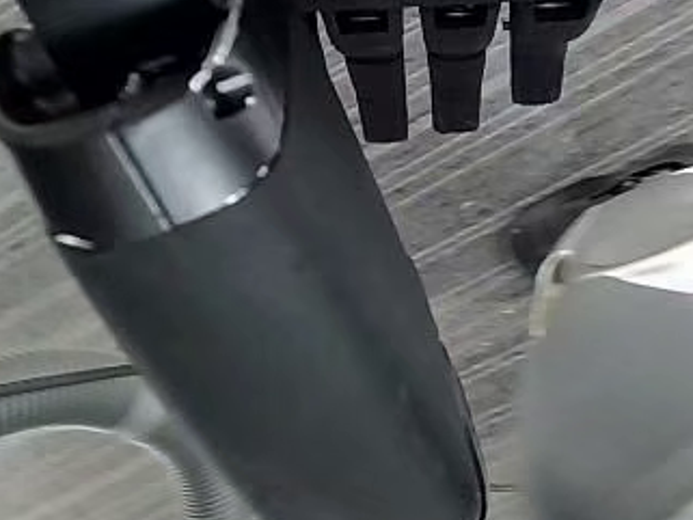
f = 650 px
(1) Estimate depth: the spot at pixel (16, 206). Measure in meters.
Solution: approximately 0.745 m
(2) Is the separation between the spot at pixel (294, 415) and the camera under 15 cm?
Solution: yes
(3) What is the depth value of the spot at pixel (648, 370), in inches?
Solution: approximately 8.5 in
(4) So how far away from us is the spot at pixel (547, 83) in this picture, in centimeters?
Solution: approximately 12.7 cm
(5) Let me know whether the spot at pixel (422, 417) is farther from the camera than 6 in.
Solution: no
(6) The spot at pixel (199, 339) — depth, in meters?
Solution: approximately 0.070 m
